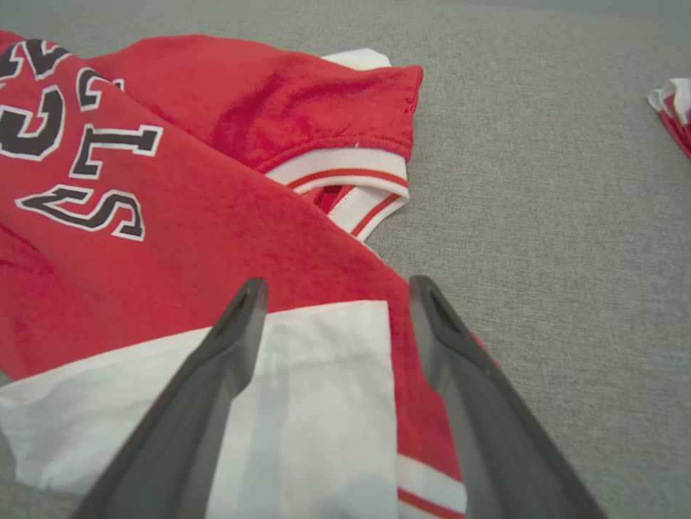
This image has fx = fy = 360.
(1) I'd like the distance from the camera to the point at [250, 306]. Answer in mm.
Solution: Looks like 92mm.
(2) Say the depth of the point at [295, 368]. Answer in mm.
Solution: Its depth is about 121mm.
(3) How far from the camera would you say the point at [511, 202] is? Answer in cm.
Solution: Maybe 19.0cm.
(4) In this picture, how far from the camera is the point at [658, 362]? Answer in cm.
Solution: Looks like 15.4cm.
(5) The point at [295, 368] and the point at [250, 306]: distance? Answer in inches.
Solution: About 1.5in, straight-line.
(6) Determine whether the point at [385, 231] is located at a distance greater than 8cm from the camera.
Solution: Yes
